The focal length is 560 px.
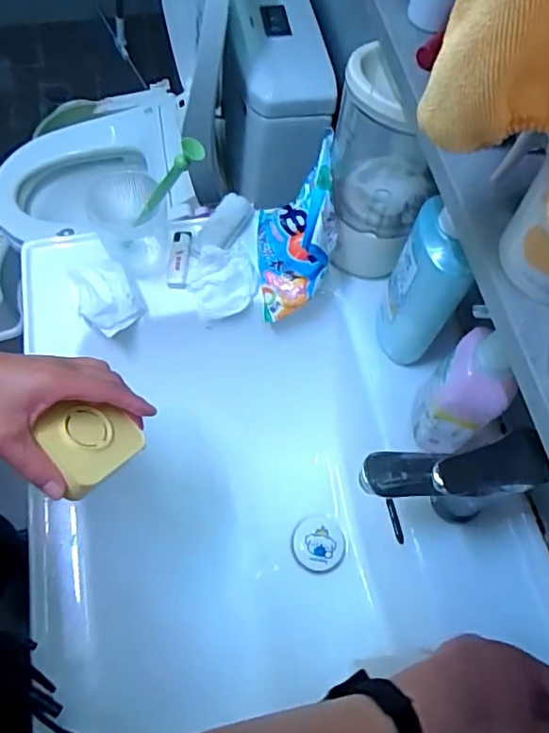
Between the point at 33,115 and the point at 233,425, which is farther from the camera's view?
the point at 33,115

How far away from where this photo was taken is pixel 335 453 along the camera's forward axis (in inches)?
27.80

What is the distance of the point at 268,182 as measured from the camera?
1015 millimetres

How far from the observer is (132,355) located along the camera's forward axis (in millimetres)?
671

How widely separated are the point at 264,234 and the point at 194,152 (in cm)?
14.4

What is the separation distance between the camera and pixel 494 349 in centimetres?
47.0

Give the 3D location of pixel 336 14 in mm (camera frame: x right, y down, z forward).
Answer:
(130, -738, 1169)

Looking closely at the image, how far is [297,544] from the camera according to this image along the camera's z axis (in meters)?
0.690

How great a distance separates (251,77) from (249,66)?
26 mm

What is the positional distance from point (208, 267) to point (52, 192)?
76.1 centimetres

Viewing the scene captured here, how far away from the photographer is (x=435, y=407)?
53.4 cm

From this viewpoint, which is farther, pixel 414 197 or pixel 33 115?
pixel 33 115

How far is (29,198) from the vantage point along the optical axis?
4.038 ft

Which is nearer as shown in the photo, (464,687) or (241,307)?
(464,687)

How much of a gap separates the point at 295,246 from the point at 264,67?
0.479 m

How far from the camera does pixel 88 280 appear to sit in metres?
0.646

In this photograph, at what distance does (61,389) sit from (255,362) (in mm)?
315

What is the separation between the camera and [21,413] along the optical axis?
402 millimetres

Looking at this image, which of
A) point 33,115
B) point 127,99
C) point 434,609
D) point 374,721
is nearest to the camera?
point 374,721

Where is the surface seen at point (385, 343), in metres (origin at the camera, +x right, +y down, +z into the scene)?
(0.132, -0.028, 0.665)

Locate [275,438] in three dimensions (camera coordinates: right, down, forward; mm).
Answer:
(2, 92, 709)

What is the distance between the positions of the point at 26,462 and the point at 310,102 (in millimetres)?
743

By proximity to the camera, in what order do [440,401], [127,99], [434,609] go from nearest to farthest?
1. [440,401]
2. [434,609]
3. [127,99]
